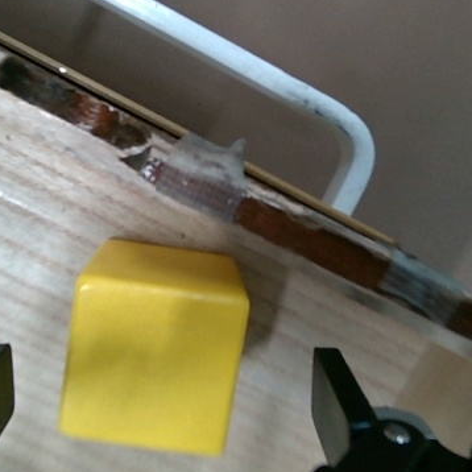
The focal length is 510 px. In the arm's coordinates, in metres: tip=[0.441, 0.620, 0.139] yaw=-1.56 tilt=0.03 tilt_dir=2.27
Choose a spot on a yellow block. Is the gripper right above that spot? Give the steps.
Yellow block: at (158, 311)
Going straight down, the gripper lands at: (167, 360)
Gap right in the image ≈ -0.001 m
Gap up in the image ≈ 0.022 m
Image right, in the arm's axes = (cos(yaw), sin(yaw)) = (cos(-1.56), sin(-1.56)) = (0.011, -1.000)
Image up, in the arm's axes = (-sin(yaw), cos(yaw)) = (1.000, 0.011)
Move = gap right × image right + gap up × image up = -0.001 × (0.011, -1.000) + 0.022 × (1.000, 0.011) = (0.022, 0.001) m
Target = tip + move = (0.441, 0.620) + (0.022, 0.001) = (0.463, 0.621) m
Distance to move = √(0.022² + 0.001²) = 0.022 m
Lined up (within 0.02 m)? 0.022 ≥ 0.02, so no
